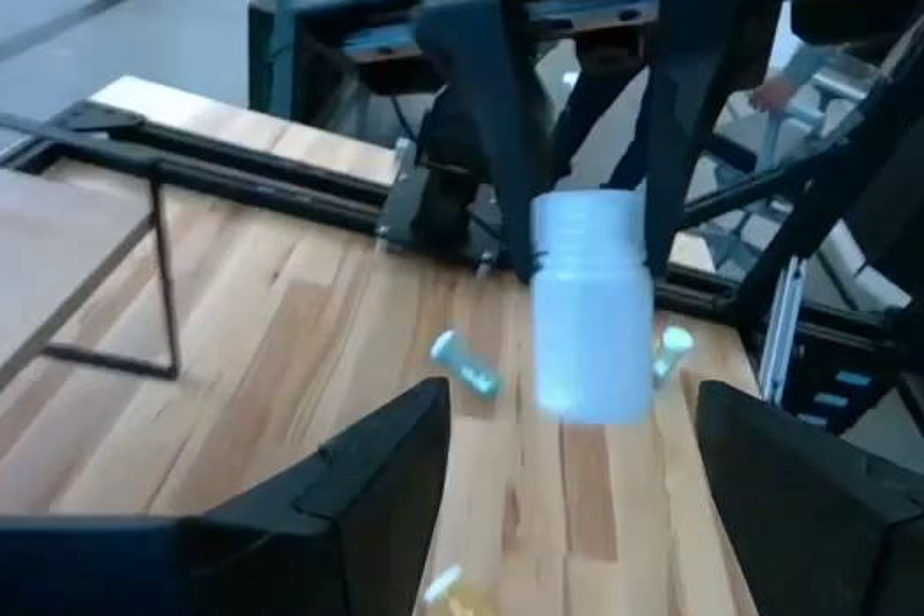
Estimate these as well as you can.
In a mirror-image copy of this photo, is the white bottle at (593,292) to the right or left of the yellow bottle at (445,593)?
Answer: Left
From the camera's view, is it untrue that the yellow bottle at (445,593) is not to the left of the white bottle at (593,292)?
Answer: Yes
